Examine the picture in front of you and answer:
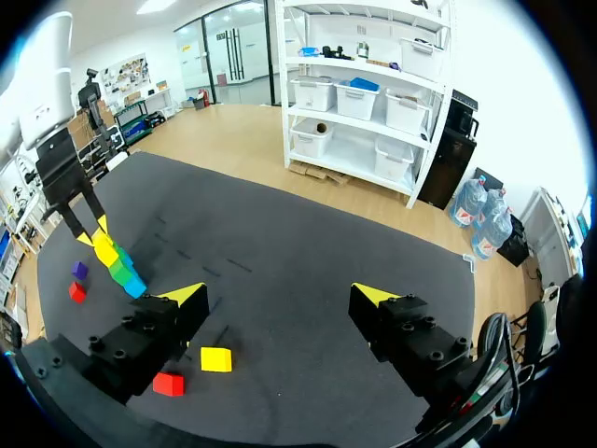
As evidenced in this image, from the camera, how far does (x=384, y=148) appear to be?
1.32m

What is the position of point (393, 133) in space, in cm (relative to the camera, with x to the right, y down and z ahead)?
(71.7, -54.9, 108.2)

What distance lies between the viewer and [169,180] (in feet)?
1.51

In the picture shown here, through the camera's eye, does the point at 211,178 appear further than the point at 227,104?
No

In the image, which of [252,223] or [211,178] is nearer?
[252,223]

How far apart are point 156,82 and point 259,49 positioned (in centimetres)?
238.8

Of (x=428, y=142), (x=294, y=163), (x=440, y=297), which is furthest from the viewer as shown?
(x=294, y=163)

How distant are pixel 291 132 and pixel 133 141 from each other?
10.533 feet

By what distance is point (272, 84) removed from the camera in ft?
9.67

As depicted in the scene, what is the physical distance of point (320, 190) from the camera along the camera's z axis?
5.069ft

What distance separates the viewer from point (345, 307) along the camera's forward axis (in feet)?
0.79

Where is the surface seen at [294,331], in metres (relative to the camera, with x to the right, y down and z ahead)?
(0.012, 0.148, 0.222)

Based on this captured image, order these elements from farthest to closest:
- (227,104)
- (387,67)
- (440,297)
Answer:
(227,104) → (387,67) → (440,297)

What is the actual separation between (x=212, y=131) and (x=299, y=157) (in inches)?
66.22

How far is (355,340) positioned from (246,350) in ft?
0.46

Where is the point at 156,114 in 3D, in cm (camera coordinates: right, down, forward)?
(-274.3, -218.5, 312.0)

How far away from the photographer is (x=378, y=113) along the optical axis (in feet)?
4.11

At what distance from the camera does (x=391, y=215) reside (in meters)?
1.33

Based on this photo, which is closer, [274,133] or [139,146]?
[274,133]

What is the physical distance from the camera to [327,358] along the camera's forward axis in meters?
0.19

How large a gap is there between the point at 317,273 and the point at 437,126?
1262 mm

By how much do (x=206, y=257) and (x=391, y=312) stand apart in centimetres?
29.6

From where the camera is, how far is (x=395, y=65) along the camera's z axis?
0.80 meters
